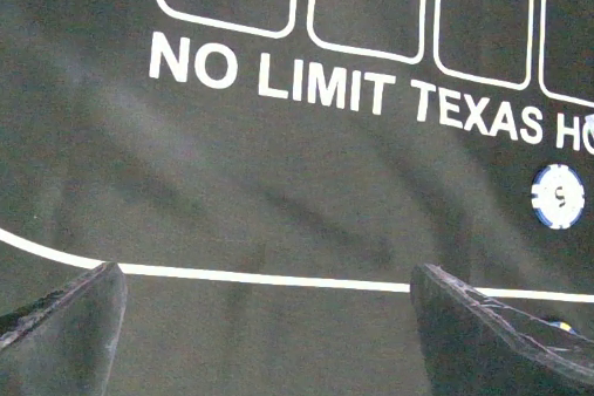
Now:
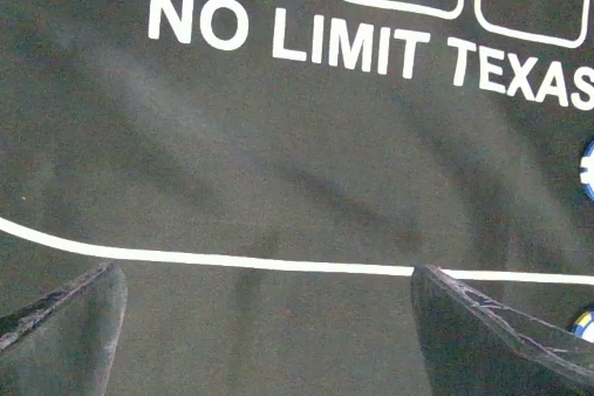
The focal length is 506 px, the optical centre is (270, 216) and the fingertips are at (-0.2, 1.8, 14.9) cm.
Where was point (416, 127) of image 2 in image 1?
[385, 157]
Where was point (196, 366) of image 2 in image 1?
[188, 371]
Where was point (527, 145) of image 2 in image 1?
[484, 173]
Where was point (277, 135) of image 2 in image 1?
[262, 163]
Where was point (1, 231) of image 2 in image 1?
[11, 246]
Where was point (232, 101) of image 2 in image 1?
[223, 133]
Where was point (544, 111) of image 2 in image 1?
[497, 144]
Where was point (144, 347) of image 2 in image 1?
[140, 354]
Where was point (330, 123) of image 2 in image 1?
[310, 153]
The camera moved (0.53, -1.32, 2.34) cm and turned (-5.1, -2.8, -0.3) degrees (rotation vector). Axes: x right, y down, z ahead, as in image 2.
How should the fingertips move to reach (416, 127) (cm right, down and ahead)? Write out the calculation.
In image 1: (385, 157)
Lens distortion: small
With the camera's turn undone = (385, 157) rotated by (5.1, 2.8, 0.3) degrees = (414, 110)
Disparity in y = 110 - 127 = -17 px
Pixels from centre = 110 - 216 = -106 px
Depth = (focal length × move down - pixels from centre × move ahead) / disparity = (506 × (-1.32) - (-106) × 2.34) / (-17) = (-667.92 - (-248.04)) / (-17) = -419.88 / (-17) = 24.7 cm
Right of the camera = (x - centre x) × depth / focal length = (416 - 270) × 24.7 / 506 = 7.1 cm
Down from the camera = (y - centre y) × depth / focal length = (127 - 216) × 24.7 / 506 = -4.3 cm
From the fingertips = (right, down, depth) - fingertips = (7.1, -4.3, 24.7) - (-0.2, 1.8, 14.9) = (7.3, -6.1, 9.8) cm
Between the fingers? no
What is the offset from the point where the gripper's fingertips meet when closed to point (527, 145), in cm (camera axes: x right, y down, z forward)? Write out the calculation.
In image 1: (484, 173)
Lens distortion: small
With the camera's turn undone = (484, 173) rotated by (5.1, 2.8, 0.3) degrees = (517, 127)
Disparity in y = 127 - 145 = -18 px
Pixels from centre = 127 - 216 = -89 px
Depth = (focal length × move down - pixels from centre × move ahead) / disparity = (506 × (-1.32) - (-89) × 2.34) / (-18) = (-667.92 - (-208.26)) / (-18) = -459.66 / (-18) = 25.5 cm
Right of the camera = (x - centre x) × depth / focal length = (527 - 270) × 25.5 / 506 = 13.0 cm
Down from the camera = (y - centre y) × depth / focal length = (145 - 216) × 25.5 / 506 = -3.6 cm
From the fingertips = (right, down, depth) - fingertips = (13.0, -3.6, 25.5) - (-0.2, 1.8, 14.9) = (13.2, -5.4, 10.6) cm
Between the fingers? no
